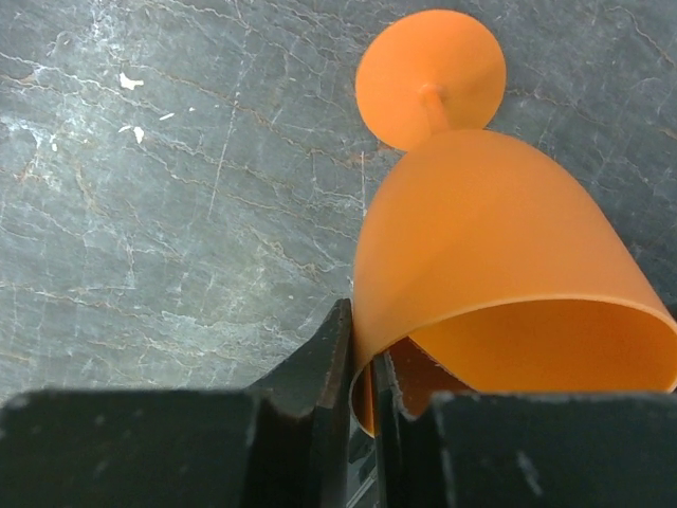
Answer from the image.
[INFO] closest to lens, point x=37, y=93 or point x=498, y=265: point x=498, y=265
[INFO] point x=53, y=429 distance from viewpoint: 3.4 cm
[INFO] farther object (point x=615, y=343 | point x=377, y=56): point x=377, y=56
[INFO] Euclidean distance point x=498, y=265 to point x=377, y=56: 16.1 cm
